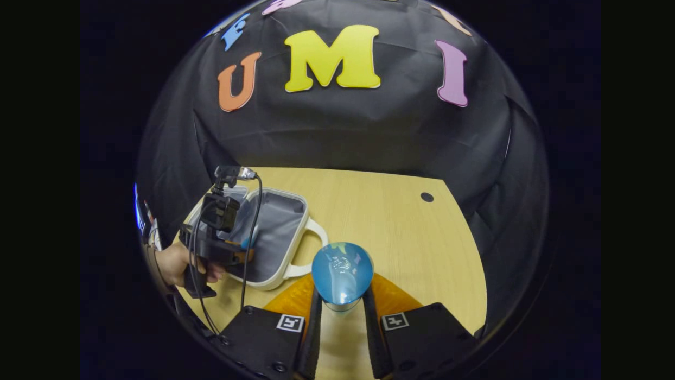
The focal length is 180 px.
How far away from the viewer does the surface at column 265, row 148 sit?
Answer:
77.1 centimetres
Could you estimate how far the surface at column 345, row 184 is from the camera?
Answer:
64.2 centimetres
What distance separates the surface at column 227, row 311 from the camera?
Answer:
24.4 centimetres
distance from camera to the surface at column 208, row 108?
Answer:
63.9 centimetres
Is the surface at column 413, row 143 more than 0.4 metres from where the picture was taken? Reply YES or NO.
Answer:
YES
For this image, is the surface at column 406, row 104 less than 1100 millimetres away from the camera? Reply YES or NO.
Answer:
YES
